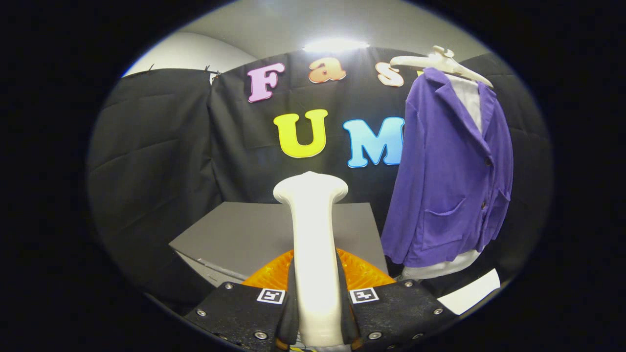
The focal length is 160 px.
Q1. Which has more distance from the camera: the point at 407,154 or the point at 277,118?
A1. the point at 277,118

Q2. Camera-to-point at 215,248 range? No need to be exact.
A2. 274 mm

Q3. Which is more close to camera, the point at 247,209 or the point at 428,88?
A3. the point at 428,88

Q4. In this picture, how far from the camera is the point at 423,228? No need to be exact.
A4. 322 mm

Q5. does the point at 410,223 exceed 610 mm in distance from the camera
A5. no

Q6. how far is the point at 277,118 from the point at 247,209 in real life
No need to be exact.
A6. 622 mm

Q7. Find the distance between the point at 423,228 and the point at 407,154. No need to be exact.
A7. 216 mm

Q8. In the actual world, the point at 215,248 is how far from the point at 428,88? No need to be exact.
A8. 627 mm

